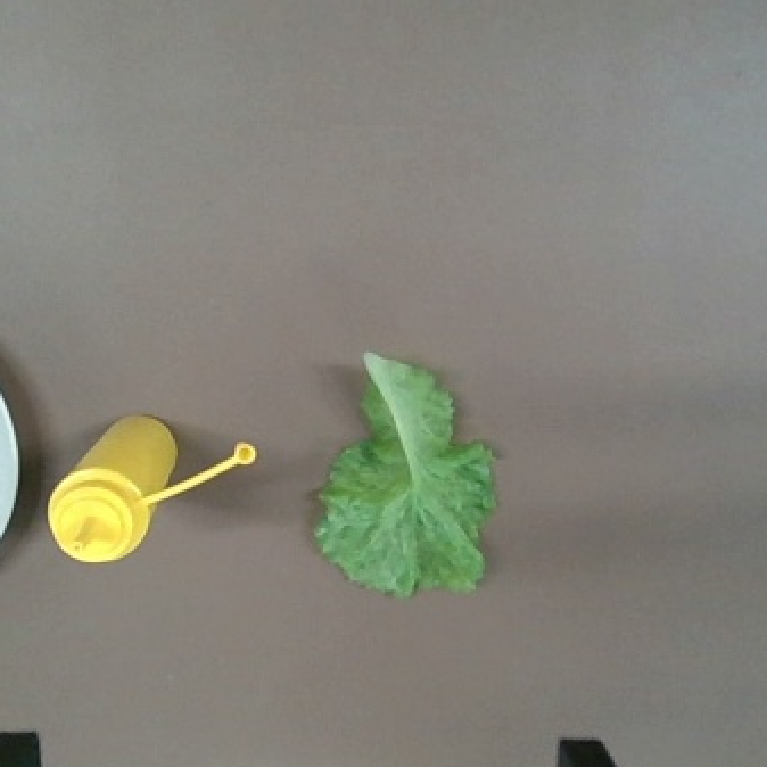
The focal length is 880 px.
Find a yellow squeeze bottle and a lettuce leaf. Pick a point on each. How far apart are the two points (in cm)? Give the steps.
Yellow squeeze bottle: pixel (99, 513), depth ≈ 41.0 cm
Lettuce leaf: pixel (408, 497), depth ≈ 55.3 cm
Difference in the image plane ≈ 15.1 cm
Depth difference = 55.3 - 41.0 = 14.3 cm
Distance = √(difference in the image plane² + depth difference²) = √(15.1² + 14.3²) = 20.8 cm
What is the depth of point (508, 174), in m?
0.53
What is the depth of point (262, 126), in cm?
51.6
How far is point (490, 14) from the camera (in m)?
0.51
